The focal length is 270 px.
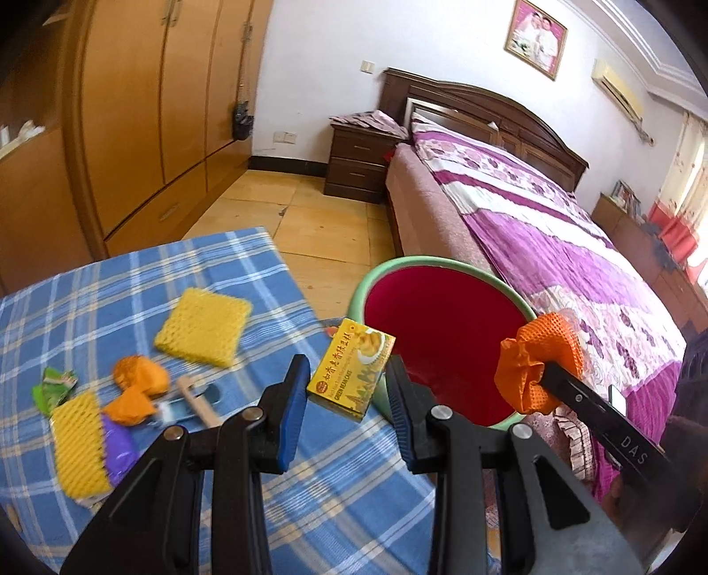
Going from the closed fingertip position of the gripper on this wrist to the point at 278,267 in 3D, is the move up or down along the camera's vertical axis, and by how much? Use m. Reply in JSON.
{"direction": "up", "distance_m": 0.067}

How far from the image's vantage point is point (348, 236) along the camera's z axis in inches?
58.33

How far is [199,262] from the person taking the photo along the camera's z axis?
1.034 ft

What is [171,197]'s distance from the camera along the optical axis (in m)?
0.947

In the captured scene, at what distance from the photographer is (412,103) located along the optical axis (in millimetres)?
1539

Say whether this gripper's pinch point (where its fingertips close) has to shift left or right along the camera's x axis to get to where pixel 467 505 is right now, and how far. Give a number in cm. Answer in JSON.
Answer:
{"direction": "right", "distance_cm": 2.4}

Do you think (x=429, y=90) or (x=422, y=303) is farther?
(x=429, y=90)

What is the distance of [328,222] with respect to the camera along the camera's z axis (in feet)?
5.091

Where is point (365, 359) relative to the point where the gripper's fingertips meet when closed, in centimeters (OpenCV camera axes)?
(0.7, -0.7, -1.9)

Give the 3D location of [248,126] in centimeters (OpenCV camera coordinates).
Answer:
(-64.7, -105.2, 140.3)

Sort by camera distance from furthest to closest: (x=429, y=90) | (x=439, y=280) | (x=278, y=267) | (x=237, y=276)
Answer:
(x=429, y=90)
(x=439, y=280)
(x=278, y=267)
(x=237, y=276)

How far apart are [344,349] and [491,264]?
0.658 metres

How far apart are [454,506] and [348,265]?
49.98 inches

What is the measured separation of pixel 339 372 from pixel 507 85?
7.997 feet

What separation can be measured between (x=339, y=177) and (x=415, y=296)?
1.550m

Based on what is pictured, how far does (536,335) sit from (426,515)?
0.161 m

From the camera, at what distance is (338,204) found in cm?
174.8

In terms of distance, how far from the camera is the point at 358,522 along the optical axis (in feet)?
0.487

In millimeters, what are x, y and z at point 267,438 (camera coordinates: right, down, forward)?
(-23, 41, 66)

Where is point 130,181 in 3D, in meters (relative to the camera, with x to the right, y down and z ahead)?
(-0.753, -0.383, 0.643)

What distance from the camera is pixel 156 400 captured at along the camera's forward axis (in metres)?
0.179

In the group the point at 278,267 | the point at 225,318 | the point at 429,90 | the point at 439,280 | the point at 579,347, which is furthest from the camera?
the point at 429,90

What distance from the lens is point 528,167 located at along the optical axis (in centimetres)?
163.1

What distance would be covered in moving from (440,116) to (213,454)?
210.7cm

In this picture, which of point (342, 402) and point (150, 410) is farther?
point (150, 410)

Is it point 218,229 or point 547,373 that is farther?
point 218,229

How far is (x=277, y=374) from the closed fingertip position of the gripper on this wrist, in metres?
0.125
